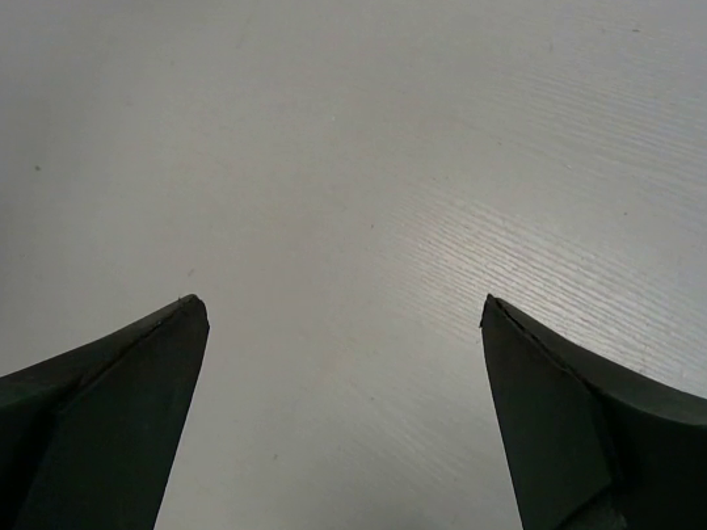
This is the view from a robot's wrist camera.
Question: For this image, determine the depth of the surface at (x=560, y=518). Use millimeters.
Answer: 91 mm.

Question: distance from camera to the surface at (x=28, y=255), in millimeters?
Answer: 431 mm.

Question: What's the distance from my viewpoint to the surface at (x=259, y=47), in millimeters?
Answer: 412 mm.

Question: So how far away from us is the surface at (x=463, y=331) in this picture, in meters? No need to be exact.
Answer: 0.31 m.

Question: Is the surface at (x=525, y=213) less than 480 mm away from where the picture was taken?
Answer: Yes.

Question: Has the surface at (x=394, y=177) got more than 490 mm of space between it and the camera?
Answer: No.

